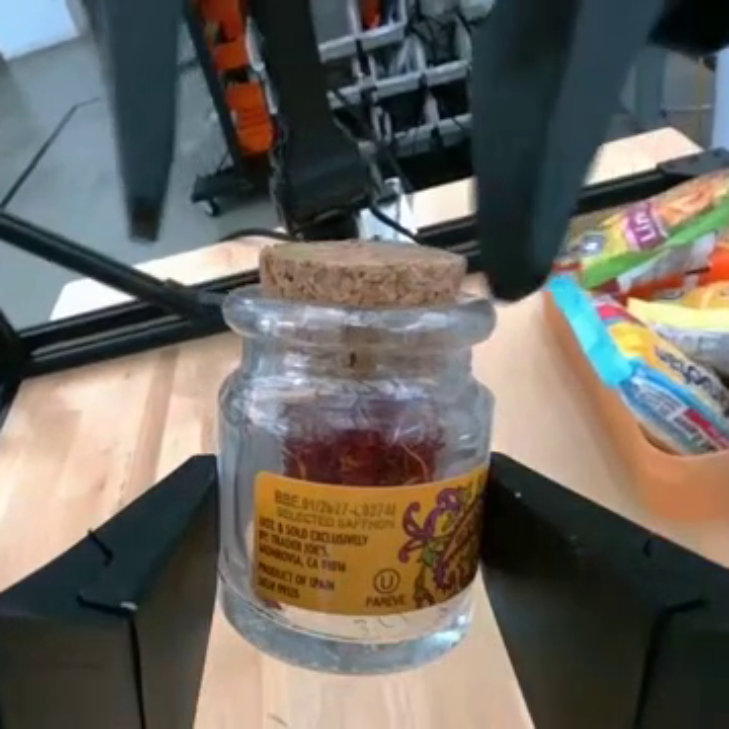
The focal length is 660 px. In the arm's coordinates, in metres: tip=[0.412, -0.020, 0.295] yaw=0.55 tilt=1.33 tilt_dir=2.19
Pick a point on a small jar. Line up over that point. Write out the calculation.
Small jar: pixel (355, 406)
Going straight down, the gripper lands at: (342, 481)
Gap right in the image ≈ 0.007 m
Gap up in the image ≈ -0.012 m (as if seen from straight overhead; perspective puts the point's pixel above the landing spot)
Image right, in the arm's axes = (cos(yaw), sin(yaw)) = (cos(0.55), sin(0.55)) = (0.853, 0.523)
Image up, in the arm's axes = (-sin(yaw), cos(yaw)) = (-0.523, 0.853)
Move = gap right × image right + gap up × image up = 0.007 × (0.853, 0.523) + (-0.012) × (-0.523, 0.853) = (0.012, -0.007) m
Goal = tip + move = (0.412, -0.020) + (0.012, -0.007) = (0.424, -0.027) m
Distance to move = √(0.012² + (-0.007)²) = 0.014 m
Lined up before moving (within 0.02 m)? 0.014 < 0.02, so yes
